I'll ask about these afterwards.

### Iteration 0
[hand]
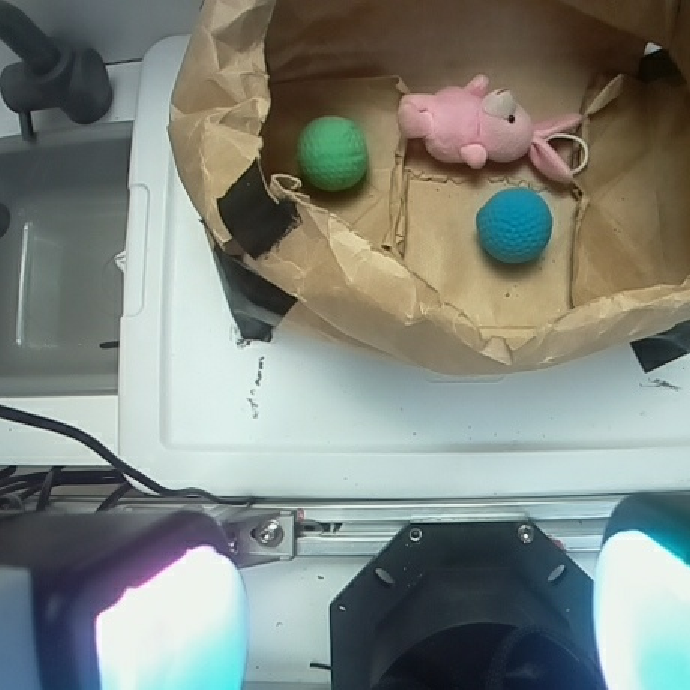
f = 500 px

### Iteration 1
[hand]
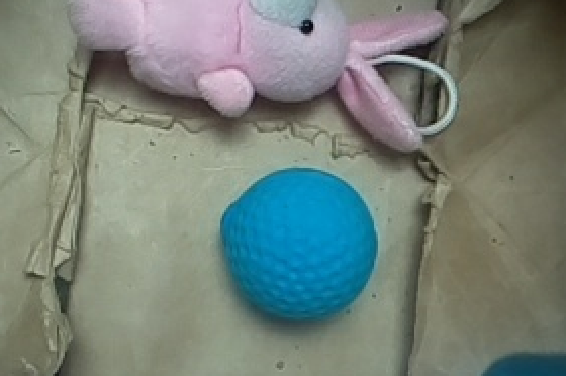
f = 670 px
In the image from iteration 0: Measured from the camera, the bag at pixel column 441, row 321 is seven inches away.
